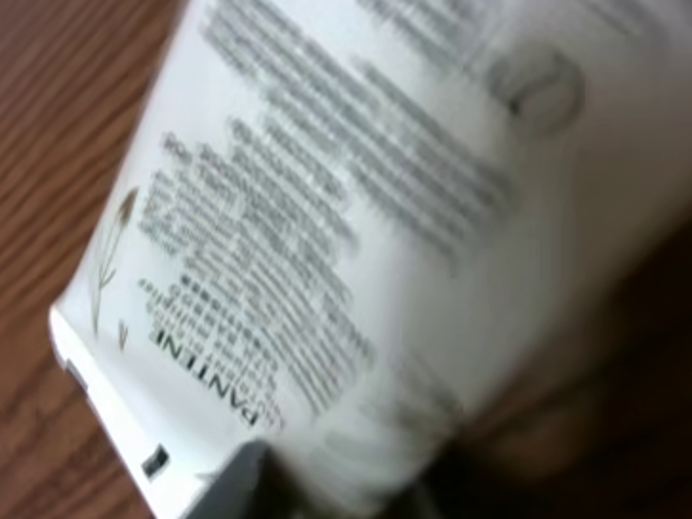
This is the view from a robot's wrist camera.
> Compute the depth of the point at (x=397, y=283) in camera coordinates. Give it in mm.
79 mm.
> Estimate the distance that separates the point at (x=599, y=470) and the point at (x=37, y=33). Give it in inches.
5.6 in.
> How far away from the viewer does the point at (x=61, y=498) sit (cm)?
13.6 cm.
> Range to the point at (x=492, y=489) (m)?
0.091 m.
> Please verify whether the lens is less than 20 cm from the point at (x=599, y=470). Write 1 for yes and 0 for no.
1
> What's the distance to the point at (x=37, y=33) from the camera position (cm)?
13.7 cm.
